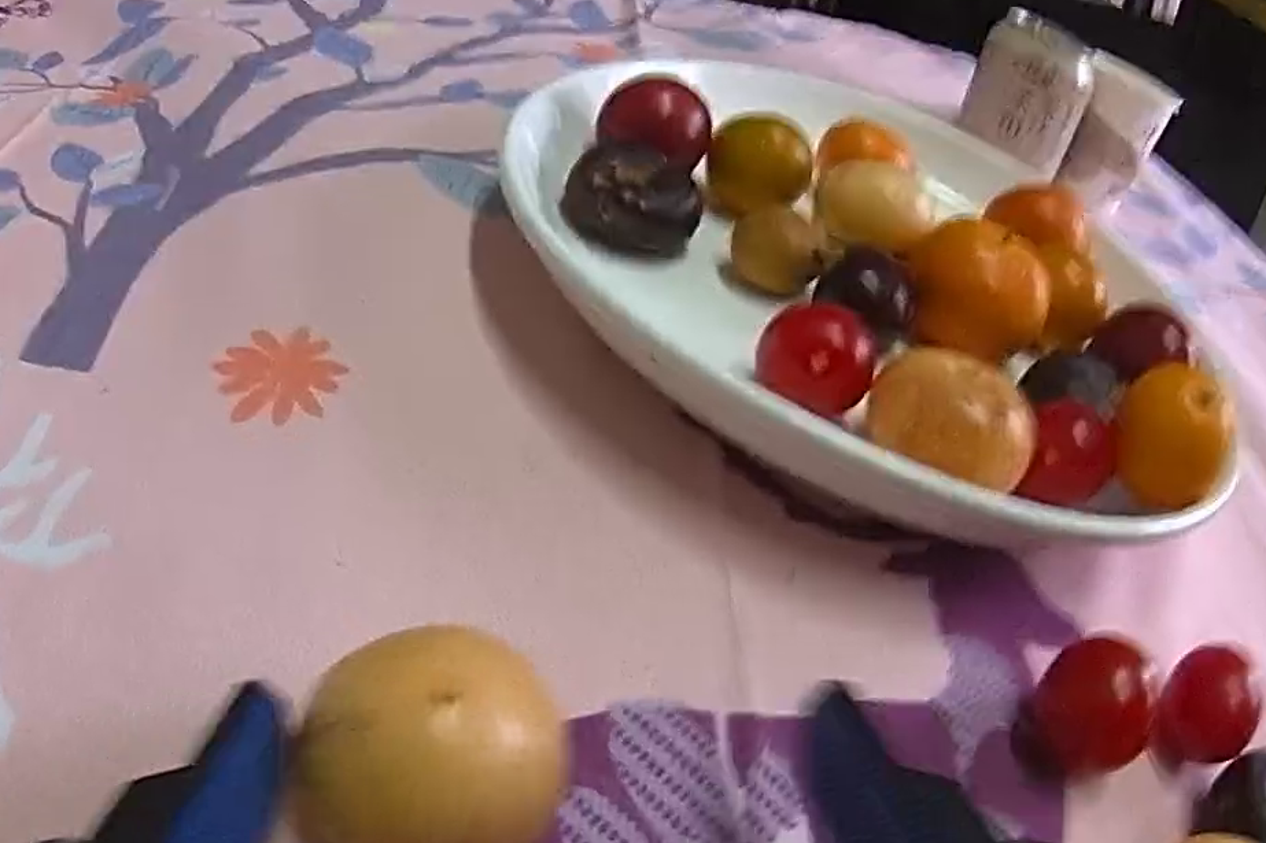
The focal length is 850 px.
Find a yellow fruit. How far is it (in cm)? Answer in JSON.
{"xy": [428, 755], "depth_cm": 10.8}
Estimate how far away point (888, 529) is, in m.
0.19
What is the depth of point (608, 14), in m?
0.43
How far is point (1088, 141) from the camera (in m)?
0.38
